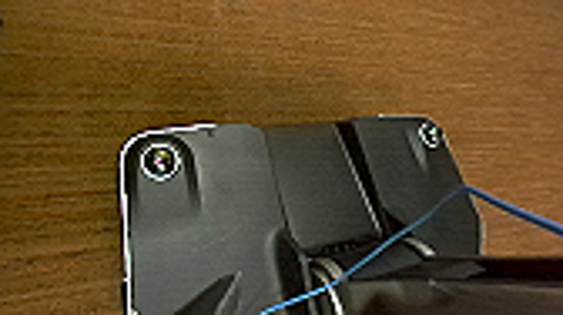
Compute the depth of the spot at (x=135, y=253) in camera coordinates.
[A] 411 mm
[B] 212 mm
A
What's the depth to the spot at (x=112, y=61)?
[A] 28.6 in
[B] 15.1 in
A
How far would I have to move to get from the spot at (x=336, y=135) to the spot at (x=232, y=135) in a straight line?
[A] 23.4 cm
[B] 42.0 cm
A
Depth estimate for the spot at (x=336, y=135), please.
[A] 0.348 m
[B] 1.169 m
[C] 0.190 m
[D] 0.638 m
D
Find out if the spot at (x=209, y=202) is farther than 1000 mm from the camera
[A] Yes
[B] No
B
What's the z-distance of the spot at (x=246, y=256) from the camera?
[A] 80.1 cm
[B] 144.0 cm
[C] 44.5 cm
C
